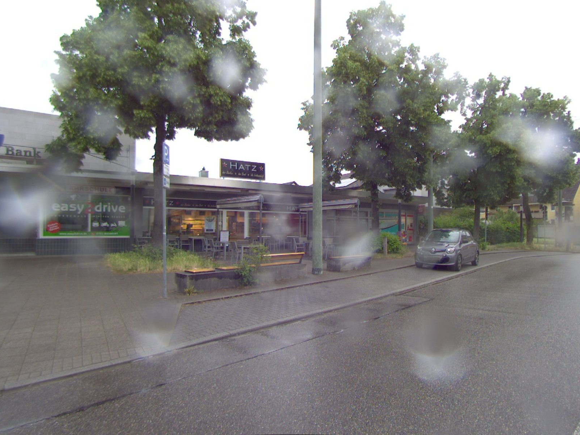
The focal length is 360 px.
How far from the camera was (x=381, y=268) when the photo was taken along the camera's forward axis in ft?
41.9

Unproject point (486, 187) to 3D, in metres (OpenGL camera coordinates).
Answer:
(12.76, 1.86, -22.99)

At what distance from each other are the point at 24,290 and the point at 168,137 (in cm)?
914

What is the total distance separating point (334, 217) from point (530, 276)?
63.9 feet

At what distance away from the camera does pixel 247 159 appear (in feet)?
68.3

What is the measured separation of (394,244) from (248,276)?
489 inches

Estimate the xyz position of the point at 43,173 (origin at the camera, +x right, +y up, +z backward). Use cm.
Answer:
(-1091, 187, -1597)

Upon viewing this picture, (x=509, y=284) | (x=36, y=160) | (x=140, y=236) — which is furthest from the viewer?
(x=140, y=236)

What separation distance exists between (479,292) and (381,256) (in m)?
8.22

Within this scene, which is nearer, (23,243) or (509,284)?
(509,284)

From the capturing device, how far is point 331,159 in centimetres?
2085

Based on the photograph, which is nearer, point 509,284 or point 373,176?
point 509,284

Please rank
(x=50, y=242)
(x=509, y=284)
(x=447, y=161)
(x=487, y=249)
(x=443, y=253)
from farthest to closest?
(x=447, y=161)
(x=487, y=249)
(x=50, y=242)
(x=443, y=253)
(x=509, y=284)

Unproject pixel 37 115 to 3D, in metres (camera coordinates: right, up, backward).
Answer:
(-11.43, 4.46, -16.38)

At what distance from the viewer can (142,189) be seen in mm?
18919

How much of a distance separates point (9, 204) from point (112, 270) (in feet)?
33.8

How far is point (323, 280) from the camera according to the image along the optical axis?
10028 mm

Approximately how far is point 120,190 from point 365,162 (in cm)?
1276

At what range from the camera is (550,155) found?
1016 inches

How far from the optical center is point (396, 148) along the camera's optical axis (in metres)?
19.0

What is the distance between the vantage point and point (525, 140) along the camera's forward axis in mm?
22579

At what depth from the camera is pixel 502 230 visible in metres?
34.9

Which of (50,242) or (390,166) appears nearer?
(50,242)
